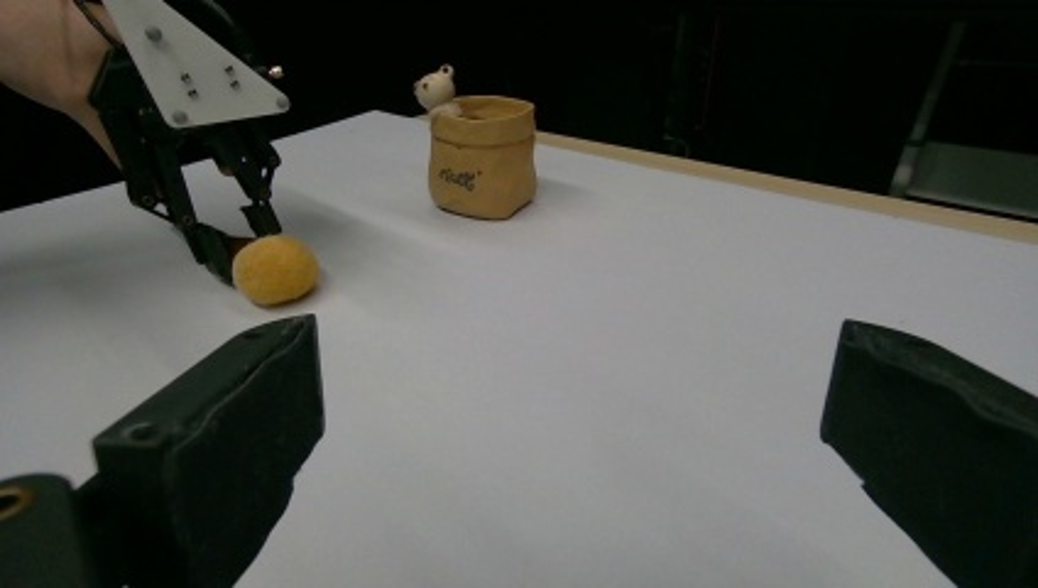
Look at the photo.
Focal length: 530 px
Determine whether the small tan pot at <481, 153> is narrower than 4 cm. Reply YES or NO.

NO

What distance separates the small tan pot at <481, 153> from the camera? Tell me briefly.

Approximately 38.3 cm.

